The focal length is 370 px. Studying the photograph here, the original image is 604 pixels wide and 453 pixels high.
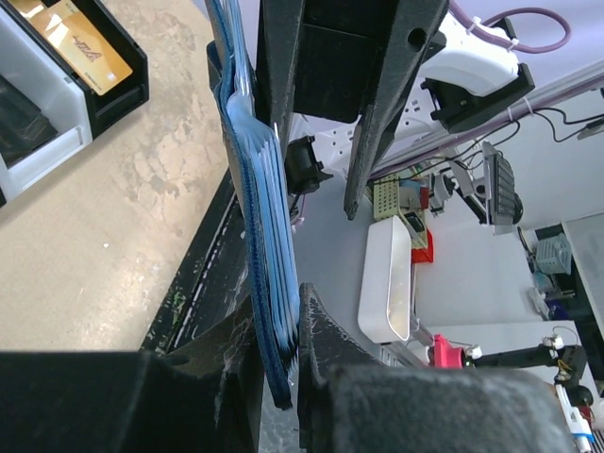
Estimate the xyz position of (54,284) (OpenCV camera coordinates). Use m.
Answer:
(-0.266, 0.058, 0.383)

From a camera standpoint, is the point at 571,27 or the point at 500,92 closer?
the point at 500,92

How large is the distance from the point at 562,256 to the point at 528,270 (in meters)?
0.27

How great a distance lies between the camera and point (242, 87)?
4.24 inches

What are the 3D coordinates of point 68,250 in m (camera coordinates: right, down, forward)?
(-0.264, 0.023, 0.403)

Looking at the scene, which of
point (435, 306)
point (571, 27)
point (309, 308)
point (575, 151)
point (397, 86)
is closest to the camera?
point (309, 308)

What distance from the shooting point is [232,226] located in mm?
617

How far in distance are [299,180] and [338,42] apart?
445 mm

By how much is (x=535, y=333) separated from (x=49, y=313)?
267.9 cm

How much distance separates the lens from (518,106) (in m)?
0.77

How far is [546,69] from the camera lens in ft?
2.41

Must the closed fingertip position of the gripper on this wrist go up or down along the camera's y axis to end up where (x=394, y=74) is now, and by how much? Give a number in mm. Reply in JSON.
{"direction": "up", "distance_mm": 92}

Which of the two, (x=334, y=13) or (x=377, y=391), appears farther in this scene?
(x=334, y=13)

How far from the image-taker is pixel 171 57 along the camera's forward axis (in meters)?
0.62

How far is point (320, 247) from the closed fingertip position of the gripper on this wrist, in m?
0.65

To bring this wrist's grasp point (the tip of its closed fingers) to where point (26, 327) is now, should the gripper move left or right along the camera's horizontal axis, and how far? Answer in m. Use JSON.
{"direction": "left", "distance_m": 0.265}

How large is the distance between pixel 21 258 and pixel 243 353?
39.7 cm

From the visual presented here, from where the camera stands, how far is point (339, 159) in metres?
0.59

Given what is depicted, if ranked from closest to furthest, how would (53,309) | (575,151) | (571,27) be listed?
(53,309) → (571,27) → (575,151)

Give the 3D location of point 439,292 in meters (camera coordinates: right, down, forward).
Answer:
(1.098, 0.516, 3.032)

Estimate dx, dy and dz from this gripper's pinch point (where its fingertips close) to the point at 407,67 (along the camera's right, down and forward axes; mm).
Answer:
(51, -95, 9)

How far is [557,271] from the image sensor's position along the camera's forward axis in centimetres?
270.1

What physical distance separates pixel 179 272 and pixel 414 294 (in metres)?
2.93

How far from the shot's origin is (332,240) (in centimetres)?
85.1

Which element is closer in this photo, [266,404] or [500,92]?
[500,92]

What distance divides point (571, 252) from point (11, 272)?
10.835ft

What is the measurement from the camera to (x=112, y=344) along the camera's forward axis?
0.41m
